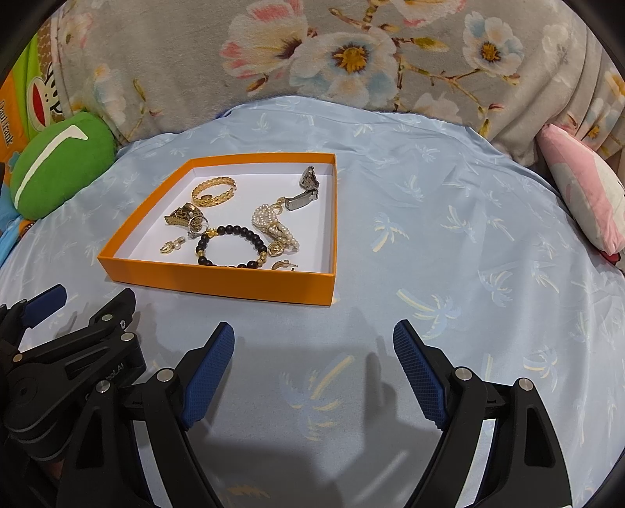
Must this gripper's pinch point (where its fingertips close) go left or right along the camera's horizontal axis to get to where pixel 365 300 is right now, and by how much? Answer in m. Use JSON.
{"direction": "right", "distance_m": 0.035}

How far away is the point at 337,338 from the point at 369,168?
25.8cm

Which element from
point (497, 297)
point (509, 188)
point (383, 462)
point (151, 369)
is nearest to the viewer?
point (383, 462)

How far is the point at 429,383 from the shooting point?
0.068m

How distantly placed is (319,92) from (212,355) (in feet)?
1.675

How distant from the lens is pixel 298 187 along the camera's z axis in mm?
280

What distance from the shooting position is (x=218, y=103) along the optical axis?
16.65 inches

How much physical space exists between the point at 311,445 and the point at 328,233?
0.168m

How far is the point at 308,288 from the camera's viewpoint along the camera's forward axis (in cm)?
14.9

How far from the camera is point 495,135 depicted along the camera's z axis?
39.0 centimetres

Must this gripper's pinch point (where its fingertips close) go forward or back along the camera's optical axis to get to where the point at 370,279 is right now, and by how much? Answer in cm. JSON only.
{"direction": "forward", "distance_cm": 5.0}

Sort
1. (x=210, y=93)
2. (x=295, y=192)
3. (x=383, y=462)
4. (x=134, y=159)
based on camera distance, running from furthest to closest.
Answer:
(x=210, y=93) > (x=134, y=159) > (x=295, y=192) > (x=383, y=462)

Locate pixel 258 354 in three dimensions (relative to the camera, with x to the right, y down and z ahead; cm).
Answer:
(-3.3, 5.5, 13.5)

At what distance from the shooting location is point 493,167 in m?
0.374

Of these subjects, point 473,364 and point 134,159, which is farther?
point 134,159

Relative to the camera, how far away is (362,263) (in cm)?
19.2

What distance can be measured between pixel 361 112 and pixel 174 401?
0.502 m

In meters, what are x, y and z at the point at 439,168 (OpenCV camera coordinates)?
(0.191, -0.144, 0.313)

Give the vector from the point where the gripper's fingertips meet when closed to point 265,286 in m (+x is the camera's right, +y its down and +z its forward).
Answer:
(-0.032, -0.021, 0.022)

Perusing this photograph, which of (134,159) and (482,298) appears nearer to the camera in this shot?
(482,298)

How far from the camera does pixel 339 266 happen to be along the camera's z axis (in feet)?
0.621

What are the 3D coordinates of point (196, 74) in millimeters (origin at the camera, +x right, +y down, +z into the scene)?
(-250, -398, 350)

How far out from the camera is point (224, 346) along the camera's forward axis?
9.7 cm

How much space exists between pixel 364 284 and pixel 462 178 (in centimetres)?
26.4

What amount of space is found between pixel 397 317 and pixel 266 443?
0.372 feet

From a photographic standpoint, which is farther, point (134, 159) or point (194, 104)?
point (194, 104)

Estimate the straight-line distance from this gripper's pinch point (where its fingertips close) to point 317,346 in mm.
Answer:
18
